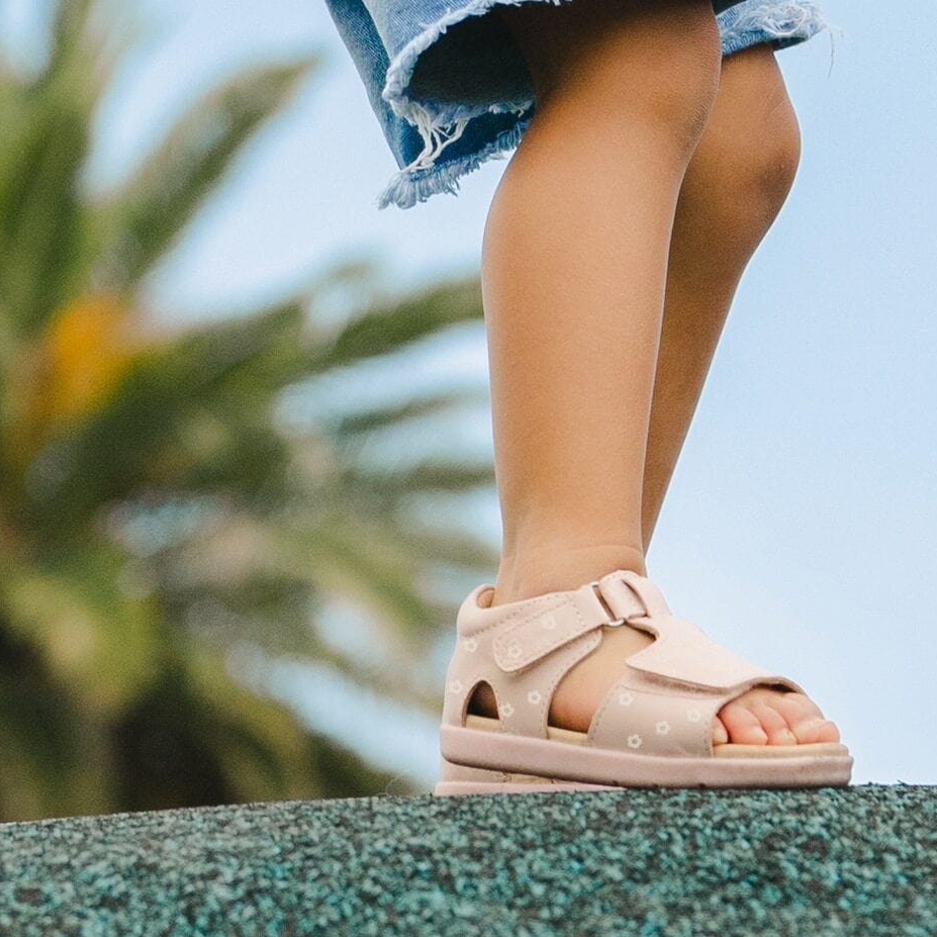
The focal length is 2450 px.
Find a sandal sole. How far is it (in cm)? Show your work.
Pixel: (623, 769)
Endpoints: (444, 759), (851, 766)
Span in pixels = sqrt((851 - 444)**2 + (766 - 759)**2) = 407 px
True span ~ 15.8 cm
Distance from the camera = focal length * true span / span in pixels = 2450 * 15.8 / 407 = 95.1 cm
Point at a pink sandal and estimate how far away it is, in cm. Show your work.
Pixel: (623, 720)
Endpoints: (448, 676), (844, 745)
Span in pixels = sqrt((844 - 448)**2 + (745 - 676)**2) = 402 px
True span ~ 15.7 cm
Distance from the camera = focal length * true span / span in pixels = 2450 * 15.7 / 402 = 95.7 cm
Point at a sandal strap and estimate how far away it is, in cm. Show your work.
Pixel: (572, 617)
Endpoints: (492, 650), (655, 585)
Span in pixels = sqrt((655 - 492)**2 + (650 - 585)**2) = 175 px
True span ~ 6.9 cm
Distance from the camera = focal length * true span / span in pixels = 2450 * 6.9 / 175 = 96.6 cm
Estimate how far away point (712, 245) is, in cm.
113.2
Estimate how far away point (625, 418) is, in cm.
98.3
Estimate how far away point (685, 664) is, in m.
0.944
